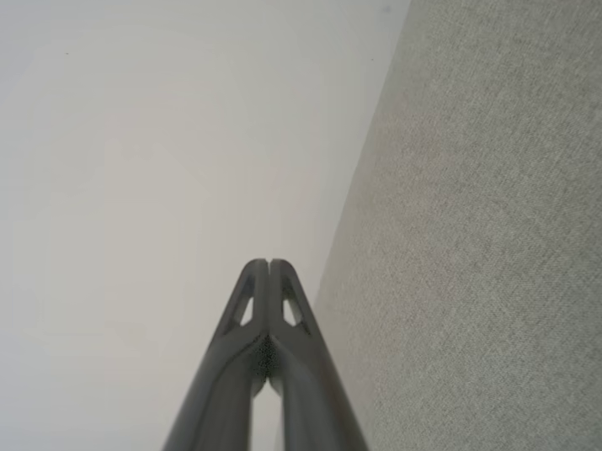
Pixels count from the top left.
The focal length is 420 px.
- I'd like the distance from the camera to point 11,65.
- Roughly 46.2 centimetres
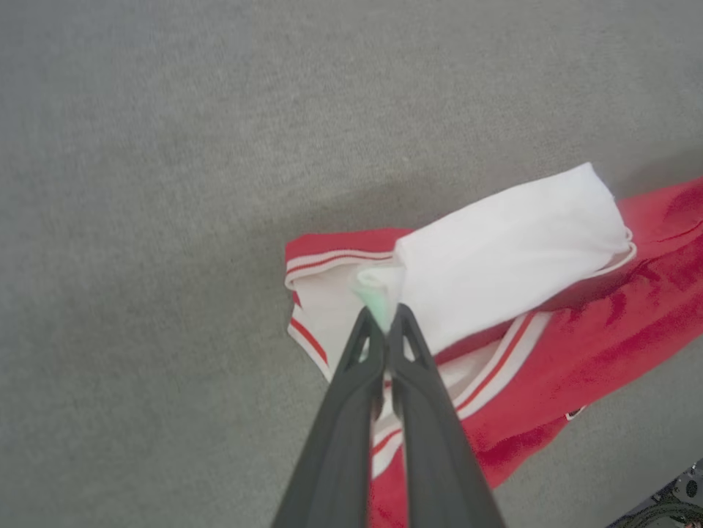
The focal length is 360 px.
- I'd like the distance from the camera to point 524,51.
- Roughly 30.9 centimetres
